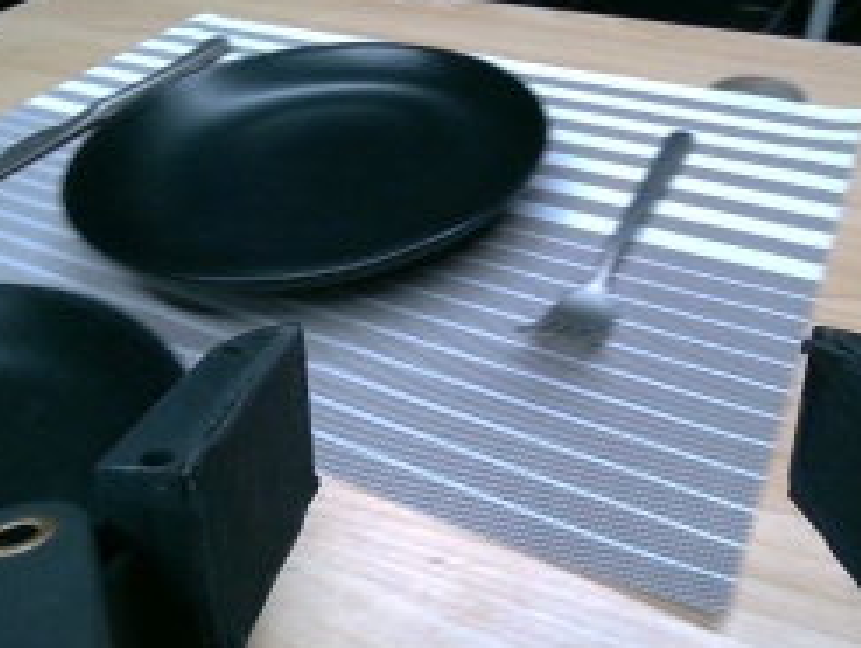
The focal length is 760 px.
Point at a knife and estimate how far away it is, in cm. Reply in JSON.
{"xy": [43, 148], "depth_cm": 39.4}
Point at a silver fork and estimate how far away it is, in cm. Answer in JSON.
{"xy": [572, 327], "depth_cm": 27.0}
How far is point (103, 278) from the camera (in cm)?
31.2
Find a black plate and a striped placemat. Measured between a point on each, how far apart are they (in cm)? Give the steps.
Black plate: at (309, 166), depth ~ 35.2 cm
Striped placemat: at (593, 457), depth ~ 23.2 cm
Difference across the image ~ 16.5 cm
Depth difference = 35.2 - 23.2 = 12.0 cm
Straight-line distance = sqrt(difference across the image**2 + depth difference**2) = sqrt(16.5**2 + 12.0**2) = 20.4 cm
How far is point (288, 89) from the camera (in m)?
0.402
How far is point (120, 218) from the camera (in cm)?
31.4
